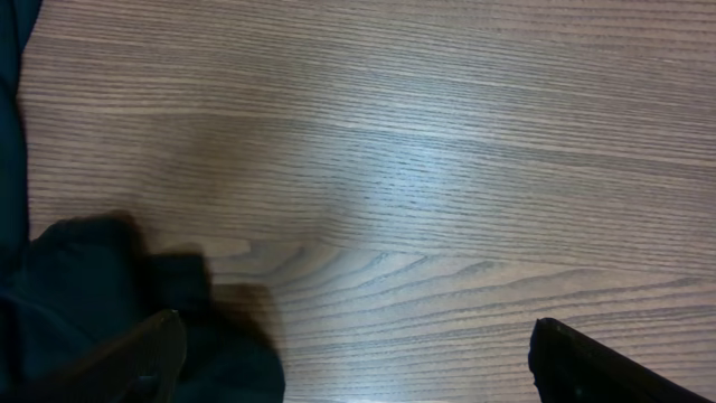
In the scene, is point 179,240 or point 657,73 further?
point 657,73

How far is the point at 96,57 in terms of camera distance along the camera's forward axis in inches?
9.54

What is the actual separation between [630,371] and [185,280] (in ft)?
0.85

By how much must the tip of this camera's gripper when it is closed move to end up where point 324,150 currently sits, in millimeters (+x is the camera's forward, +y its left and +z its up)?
(169, 24, 71)

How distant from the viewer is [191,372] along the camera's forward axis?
245 millimetres

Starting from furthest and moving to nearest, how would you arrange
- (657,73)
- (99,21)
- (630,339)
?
1. (630,339)
2. (657,73)
3. (99,21)

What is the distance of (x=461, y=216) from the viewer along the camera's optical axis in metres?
0.28

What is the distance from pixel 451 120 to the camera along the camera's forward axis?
272 millimetres

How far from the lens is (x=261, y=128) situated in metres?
0.26

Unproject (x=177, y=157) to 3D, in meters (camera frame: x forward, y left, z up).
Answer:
(0.254, 0.128, 0.032)

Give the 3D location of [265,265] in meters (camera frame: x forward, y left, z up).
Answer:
(0.268, 0.069, -0.047)

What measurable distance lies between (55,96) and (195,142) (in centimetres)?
9.5

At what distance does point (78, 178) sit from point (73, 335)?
0.10 meters

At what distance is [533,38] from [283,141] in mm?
202

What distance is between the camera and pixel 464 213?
28.0 cm

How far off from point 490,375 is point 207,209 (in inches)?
10.19

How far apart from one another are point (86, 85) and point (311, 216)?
0.18 metres

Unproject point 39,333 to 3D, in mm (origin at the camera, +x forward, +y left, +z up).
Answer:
(228, 202, -83)

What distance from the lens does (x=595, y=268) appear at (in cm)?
29.7

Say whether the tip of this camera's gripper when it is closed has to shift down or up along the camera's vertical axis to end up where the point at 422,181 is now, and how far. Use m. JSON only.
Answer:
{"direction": "up", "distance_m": 0.049}

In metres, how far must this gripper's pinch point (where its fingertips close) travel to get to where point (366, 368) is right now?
0.21

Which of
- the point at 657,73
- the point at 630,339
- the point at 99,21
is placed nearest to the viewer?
the point at 99,21

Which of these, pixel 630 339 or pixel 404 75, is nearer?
pixel 404 75

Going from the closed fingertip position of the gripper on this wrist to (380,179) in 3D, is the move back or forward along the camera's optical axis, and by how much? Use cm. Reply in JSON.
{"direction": "forward", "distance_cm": 17.5}

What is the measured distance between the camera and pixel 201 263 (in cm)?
26.2

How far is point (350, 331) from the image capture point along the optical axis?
280mm
